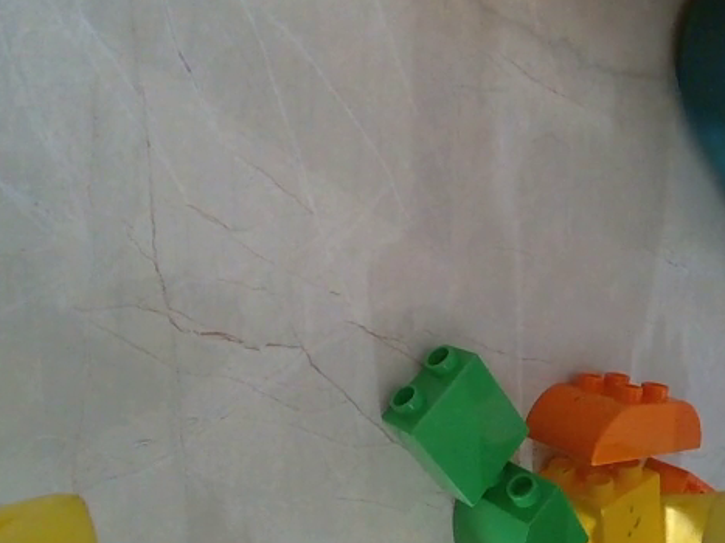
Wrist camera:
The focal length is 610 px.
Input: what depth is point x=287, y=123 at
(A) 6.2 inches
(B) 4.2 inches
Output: A
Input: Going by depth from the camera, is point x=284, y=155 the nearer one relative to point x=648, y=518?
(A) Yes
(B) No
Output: A
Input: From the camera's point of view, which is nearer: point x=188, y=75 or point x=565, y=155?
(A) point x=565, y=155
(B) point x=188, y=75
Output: B
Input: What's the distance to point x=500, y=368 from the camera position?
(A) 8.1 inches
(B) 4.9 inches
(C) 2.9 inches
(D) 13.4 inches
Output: A
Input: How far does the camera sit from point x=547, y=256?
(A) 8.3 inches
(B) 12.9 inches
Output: A
